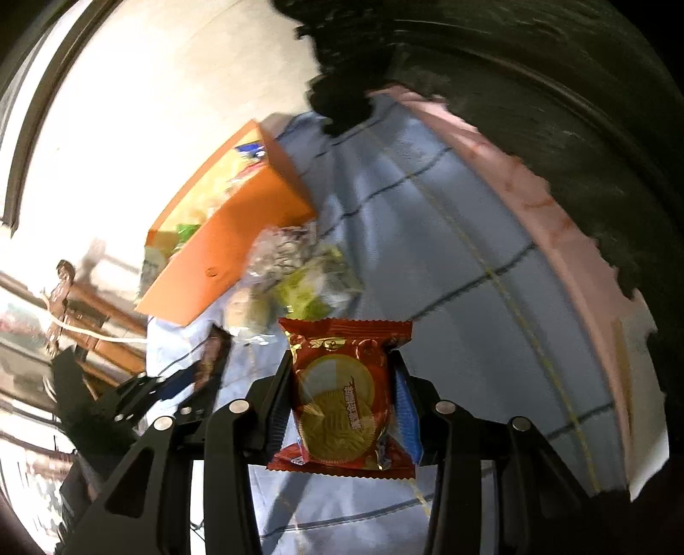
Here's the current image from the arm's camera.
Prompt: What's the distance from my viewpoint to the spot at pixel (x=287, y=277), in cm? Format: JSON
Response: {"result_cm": 31.7}

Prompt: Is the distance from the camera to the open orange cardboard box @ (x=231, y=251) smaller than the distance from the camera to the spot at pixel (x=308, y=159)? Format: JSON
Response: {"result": true}

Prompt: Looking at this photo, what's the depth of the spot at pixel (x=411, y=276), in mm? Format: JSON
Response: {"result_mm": 270}

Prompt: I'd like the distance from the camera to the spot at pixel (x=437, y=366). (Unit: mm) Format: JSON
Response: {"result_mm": 227}

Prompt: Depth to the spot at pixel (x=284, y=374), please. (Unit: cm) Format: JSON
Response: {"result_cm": 9.6}

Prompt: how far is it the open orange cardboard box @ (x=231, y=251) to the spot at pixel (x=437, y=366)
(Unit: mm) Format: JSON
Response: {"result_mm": 295}

